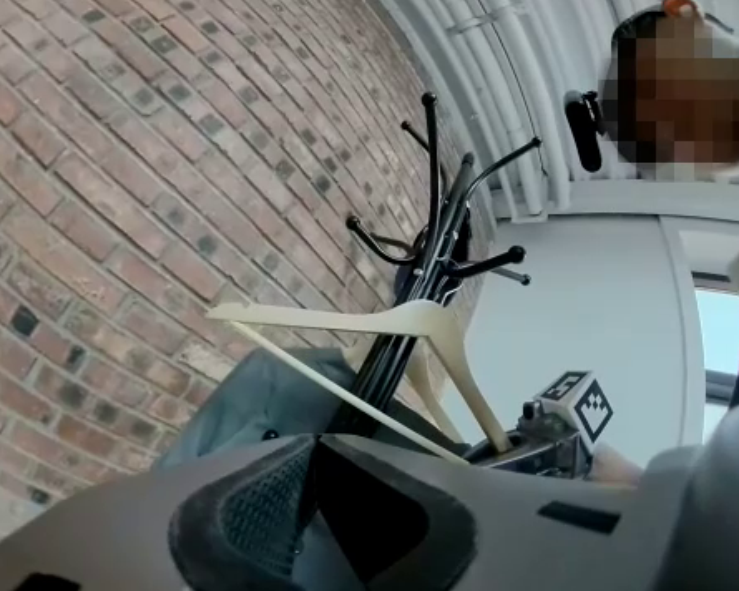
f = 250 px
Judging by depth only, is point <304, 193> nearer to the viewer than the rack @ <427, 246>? no
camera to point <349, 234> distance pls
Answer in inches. about 25.6 inches
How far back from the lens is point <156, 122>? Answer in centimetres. about 29.2 centimetres
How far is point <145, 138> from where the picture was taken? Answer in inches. about 11.1 inches
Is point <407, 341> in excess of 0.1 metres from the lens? yes
